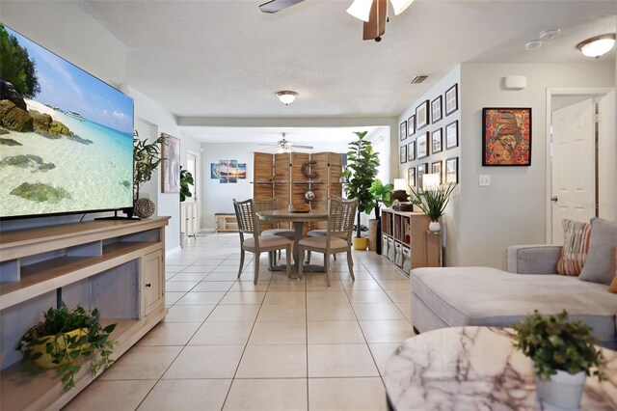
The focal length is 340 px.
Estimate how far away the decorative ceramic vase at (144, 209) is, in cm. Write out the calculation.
Edge pixels: (133, 208), (155, 208)
Physical size ≈ 18.0 cm
Size in the image = 155 − 133 = 22 px
Depth = focal length × physical size / size in the image = 340 × 18.0 / 22 = 278.2 cm
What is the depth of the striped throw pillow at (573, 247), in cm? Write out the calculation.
Edge pixels: (577, 220), (570, 275)
Physical size ≈ 37.3 cm
Size in the image = √((577 − 570)² + (275 − 220)²) = 55 px
Depth = focal length × physical size / size in the image = 340 × 37.3 / 55 = 230.6 cm
